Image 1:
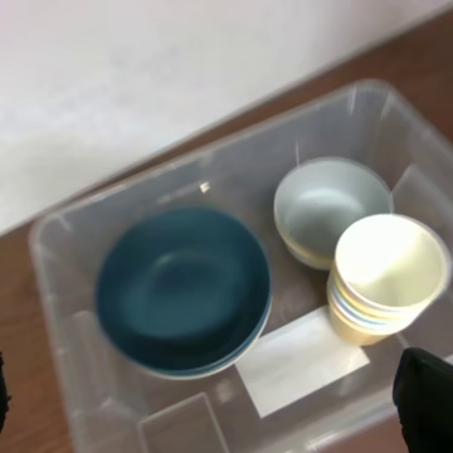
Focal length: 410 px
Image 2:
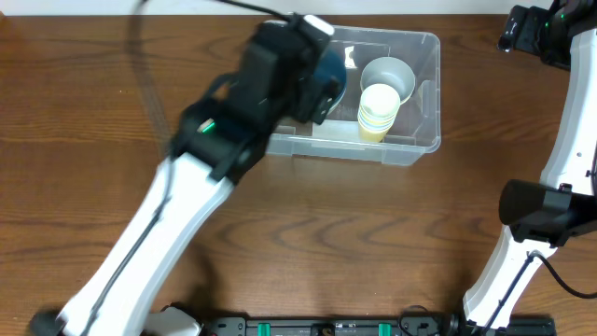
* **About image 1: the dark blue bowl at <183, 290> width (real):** 164 mm
